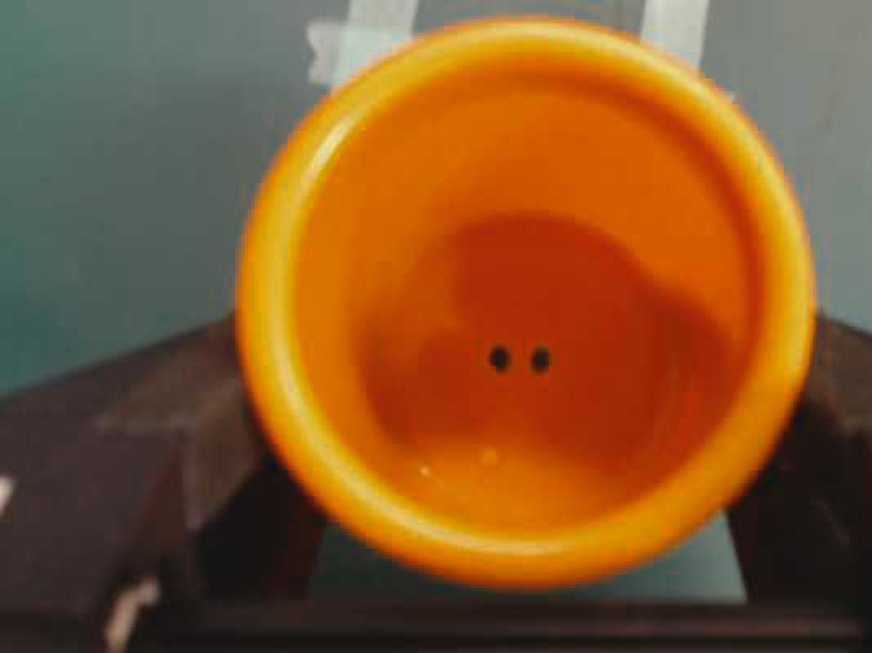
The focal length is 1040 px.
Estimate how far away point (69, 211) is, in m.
0.18
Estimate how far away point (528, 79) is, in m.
0.11
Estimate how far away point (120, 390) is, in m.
0.10
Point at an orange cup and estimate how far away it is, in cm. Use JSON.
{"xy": [528, 301], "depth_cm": 15.4}
